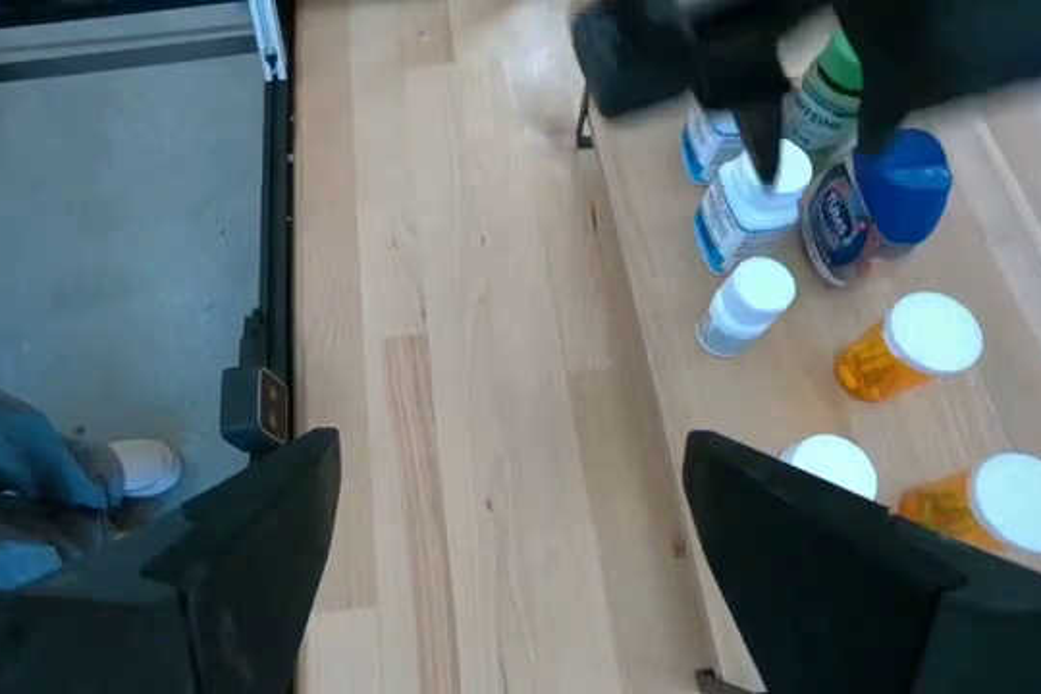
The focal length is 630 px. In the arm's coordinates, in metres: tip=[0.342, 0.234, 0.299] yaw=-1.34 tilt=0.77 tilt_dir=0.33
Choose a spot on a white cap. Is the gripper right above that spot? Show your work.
White cap: at (1026, 500)
Spot straight below the gripper: (524, 569)
Offset right in the picture: about 0.236 m
Offset up in the picture: about 0.023 m
Picture right, in the arm's axes = (cos(yaw), sin(yaw)) = (cos(-1.34), sin(-1.34)) = (0.229, -0.973)
Picture up, in the arm's axes = (-sin(yaw), cos(yaw)) = (0.973, 0.229)
Move = offset right * picture right + offset up * picture up = 0.236 * (0.229, -0.973) + 0.023 * (0.973, 0.229) = (0.076, -0.224) m
New position = tip + move = (0.342, 0.234) + (0.076, -0.224) = (0.418, 0.010) m
Distance to move = sqrt(0.076^2 + (-0.224)^2) = 0.237 m
Lined up (within 0.02 m)? 0.237 >= 0.02, so no
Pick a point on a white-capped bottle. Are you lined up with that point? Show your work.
White-capped bottle: at (756, 295)
Spot straight below the gripper: (524, 569)
Offset right in the picture: about 0.130 m
Offset up in the picture: about 0.131 m
Picture right, in the arm's axes = (cos(yaw), sin(yaw)) = (cos(-1.34), sin(-1.34)) = (0.229, -0.973)
Picture up, in the arm's axes = (-sin(yaw), cos(yaw)) = (0.973, 0.229)
Move = offset right * picture right + offset up * picture up = 0.130 * (0.229, -0.973) + 0.131 * (0.973, 0.229) = (0.157, -0.096) m
New position = tip + move = (0.342, 0.234) + (0.157, -0.096) = (0.499, 0.138) m
Distance to move = sqrt(0.157^2 + (-0.096)^2) = 0.184 m
Lined up (within 0.02 m)? 0.184 >= 0.02, so no
